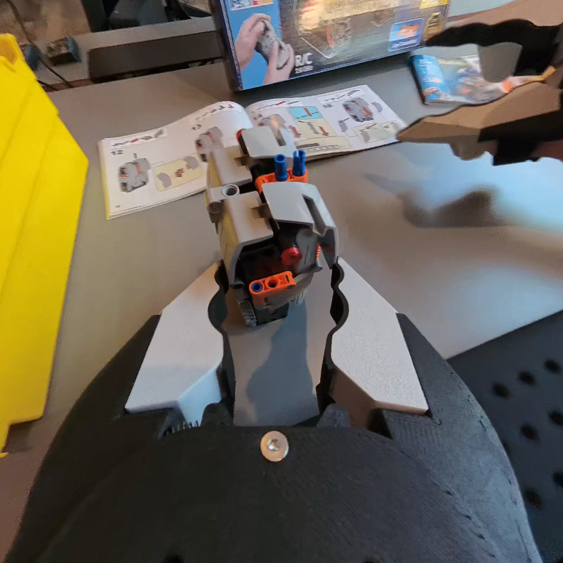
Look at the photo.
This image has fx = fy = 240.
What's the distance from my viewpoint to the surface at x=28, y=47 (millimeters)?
361 mm
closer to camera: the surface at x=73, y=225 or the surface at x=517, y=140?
the surface at x=517, y=140
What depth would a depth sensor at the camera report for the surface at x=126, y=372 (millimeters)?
70 mm
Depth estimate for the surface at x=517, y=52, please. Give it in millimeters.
193 mm
